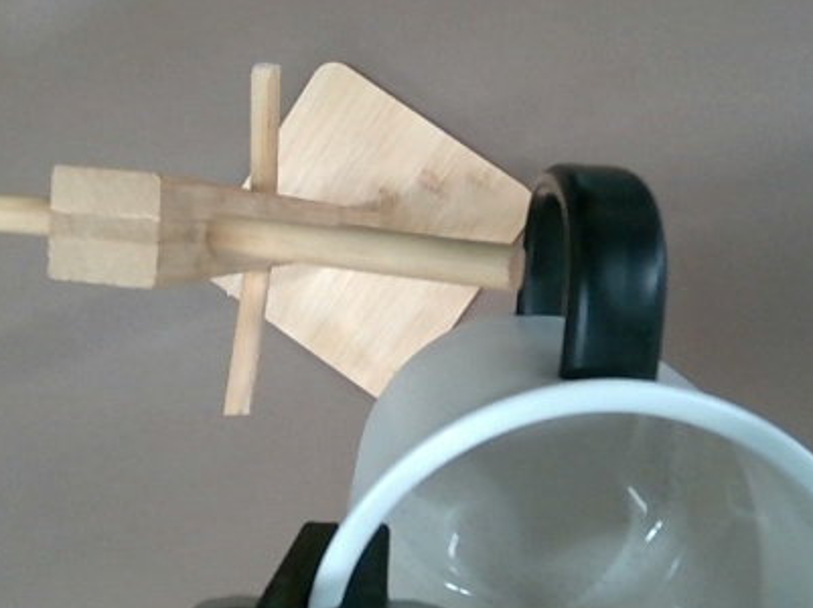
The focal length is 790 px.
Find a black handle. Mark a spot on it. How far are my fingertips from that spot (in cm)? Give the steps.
Where the fingertips would meet: at (336, 595), depth ≈ 16.4 cm
Black handle: at (593, 238), depth ≈ 12.5 cm
Ahead = object depth − fingertip depth = 12.5 − 16.4 = -3.9 cm
Right of the fingertips ≈ 4.3 cm
Down from the fingertips ≈ -7.2 cm
Distance = √(ahead² + right² + down²) = √((-3.9)² + 4.3² + (-7.2)²) = 9.2 cm
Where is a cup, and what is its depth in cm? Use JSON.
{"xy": [597, 503], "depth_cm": 20.1}
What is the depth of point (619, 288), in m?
0.123
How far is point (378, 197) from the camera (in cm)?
48.6
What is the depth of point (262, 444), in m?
0.523
